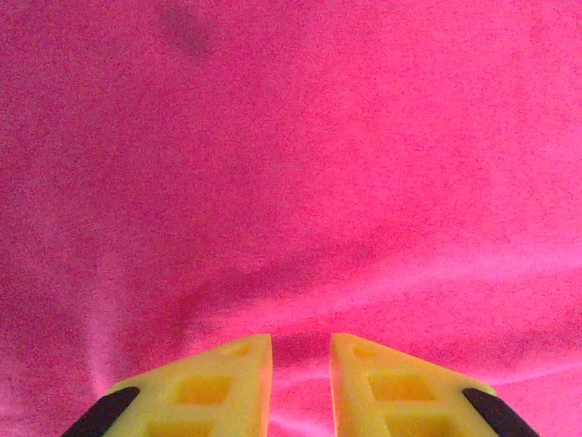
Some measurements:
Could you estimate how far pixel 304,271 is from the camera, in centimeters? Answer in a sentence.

From where the picture was taken, pixel 304,271 is about 10.3 cm away.

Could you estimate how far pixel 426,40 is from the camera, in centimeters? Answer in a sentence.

From where the picture was taken, pixel 426,40 is about 10.4 cm away.

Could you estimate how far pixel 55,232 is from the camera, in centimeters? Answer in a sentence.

From where the picture was taken, pixel 55,232 is about 7.8 cm away.

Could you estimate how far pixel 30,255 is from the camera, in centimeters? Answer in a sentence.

From where the picture was taken, pixel 30,255 is about 7.7 cm away.

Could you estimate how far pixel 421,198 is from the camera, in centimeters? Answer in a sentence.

From where the picture was taken, pixel 421,198 is about 11.7 cm away.

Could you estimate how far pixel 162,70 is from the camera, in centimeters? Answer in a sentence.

From where the picture was taken, pixel 162,70 is about 7.8 cm away.

